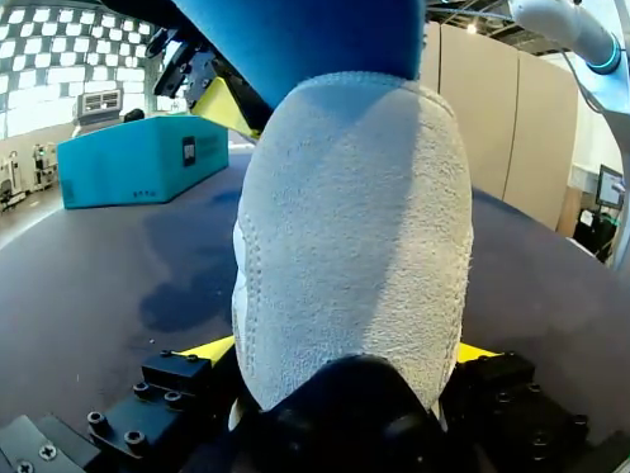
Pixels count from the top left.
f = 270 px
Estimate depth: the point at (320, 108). Approximately 6.4 centimeters
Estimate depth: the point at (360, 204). Approximately 6.1 centimeters
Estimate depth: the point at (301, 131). Approximately 6.5 centimeters
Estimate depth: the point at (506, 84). Approximately 160.1 centimeters
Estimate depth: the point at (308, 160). Approximately 6.3 centimeters
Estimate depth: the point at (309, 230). Approximately 6.3 centimeters
